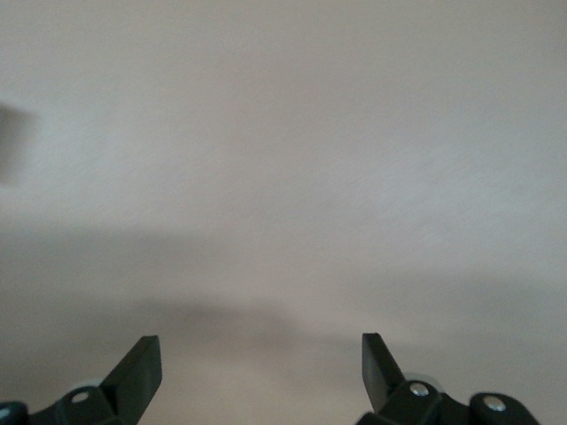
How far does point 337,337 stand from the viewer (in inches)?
10.56

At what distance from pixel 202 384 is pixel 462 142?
28.1cm

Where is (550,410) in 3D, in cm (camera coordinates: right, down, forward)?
(21.2, 15.7, 27.3)

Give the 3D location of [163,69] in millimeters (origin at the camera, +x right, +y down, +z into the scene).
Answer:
(-96, -113, 266)

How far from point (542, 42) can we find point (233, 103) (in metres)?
0.255

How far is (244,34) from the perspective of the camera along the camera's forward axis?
269 millimetres

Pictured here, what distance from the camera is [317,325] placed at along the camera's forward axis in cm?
26.8

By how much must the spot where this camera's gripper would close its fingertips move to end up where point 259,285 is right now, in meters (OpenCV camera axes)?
(-0.010, -0.004, 0.103)

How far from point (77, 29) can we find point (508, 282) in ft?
1.297

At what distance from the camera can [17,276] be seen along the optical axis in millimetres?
261

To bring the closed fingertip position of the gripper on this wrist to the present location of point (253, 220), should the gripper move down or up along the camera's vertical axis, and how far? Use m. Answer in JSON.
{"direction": "up", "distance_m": 0.055}

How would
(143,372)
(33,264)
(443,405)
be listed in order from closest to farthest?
(443,405)
(143,372)
(33,264)

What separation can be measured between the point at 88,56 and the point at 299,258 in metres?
0.227

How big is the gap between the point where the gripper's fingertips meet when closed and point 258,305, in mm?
104

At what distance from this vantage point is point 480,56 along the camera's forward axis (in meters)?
0.275

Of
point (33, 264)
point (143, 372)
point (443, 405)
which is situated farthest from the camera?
point (33, 264)

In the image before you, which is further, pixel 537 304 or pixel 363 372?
pixel 537 304

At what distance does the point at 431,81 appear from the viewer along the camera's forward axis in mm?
273

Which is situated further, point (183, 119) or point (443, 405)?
point (183, 119)

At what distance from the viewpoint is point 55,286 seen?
26.2 cm

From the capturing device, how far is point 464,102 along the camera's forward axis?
274mm

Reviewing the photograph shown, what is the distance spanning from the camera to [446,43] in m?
0.274

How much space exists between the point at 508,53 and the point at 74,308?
1.309 feet

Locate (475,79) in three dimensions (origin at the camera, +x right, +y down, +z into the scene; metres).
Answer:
(0.153, -0.109, 0.274)

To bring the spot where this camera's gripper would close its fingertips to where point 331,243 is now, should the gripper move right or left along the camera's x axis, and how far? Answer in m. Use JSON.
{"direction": "right", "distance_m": 0.047}

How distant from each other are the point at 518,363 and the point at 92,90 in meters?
0.400
